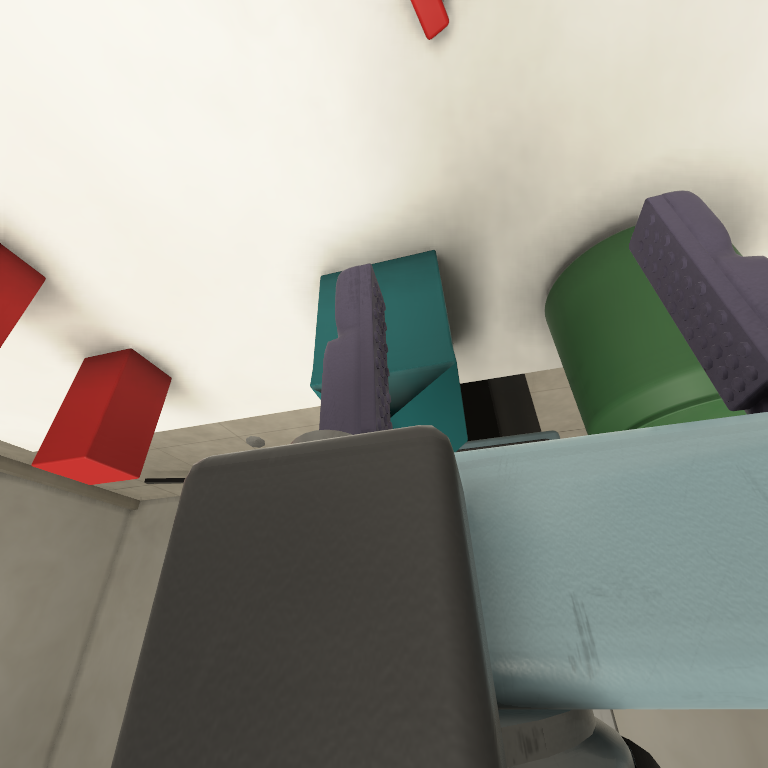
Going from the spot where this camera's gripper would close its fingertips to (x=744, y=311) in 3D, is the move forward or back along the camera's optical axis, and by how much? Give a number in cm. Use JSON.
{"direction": "back", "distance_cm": 4.2}

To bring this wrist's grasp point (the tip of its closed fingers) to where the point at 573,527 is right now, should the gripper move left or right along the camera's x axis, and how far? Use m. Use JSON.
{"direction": "right", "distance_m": 0.026}

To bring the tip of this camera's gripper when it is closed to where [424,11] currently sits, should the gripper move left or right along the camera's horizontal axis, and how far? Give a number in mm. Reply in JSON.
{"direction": "right", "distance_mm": 20}

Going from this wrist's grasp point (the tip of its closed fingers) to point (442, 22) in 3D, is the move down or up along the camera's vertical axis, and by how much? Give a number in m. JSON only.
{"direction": "up", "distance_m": 0.137}

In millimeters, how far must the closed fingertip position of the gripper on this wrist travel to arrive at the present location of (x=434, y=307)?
151

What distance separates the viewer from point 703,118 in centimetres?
22.0

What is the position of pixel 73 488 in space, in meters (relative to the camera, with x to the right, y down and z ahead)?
(-2.423, 0.816, 2.876)

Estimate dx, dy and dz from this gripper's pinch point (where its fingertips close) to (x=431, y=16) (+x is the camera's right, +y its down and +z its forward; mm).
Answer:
(23, -138, 55)

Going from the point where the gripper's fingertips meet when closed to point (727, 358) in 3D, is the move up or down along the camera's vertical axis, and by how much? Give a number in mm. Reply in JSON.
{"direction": "down", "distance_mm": 27}

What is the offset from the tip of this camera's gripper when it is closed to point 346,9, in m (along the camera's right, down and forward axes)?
(-0.017, -0.147, 0.061)

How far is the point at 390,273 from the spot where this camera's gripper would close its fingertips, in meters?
0.183

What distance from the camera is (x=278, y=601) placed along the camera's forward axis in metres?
0.033

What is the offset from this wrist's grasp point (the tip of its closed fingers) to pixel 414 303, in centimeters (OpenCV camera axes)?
(2.3, -2.6, 15.2)

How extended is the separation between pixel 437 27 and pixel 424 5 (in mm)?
10

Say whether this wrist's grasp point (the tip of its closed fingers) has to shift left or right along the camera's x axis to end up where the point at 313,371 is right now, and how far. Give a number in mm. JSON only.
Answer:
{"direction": "left", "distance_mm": 48}

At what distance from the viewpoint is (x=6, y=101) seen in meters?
0.201

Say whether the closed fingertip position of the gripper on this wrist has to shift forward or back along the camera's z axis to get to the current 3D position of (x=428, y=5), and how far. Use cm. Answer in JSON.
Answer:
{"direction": "forward", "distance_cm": 5.2}

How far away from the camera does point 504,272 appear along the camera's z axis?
0.314m
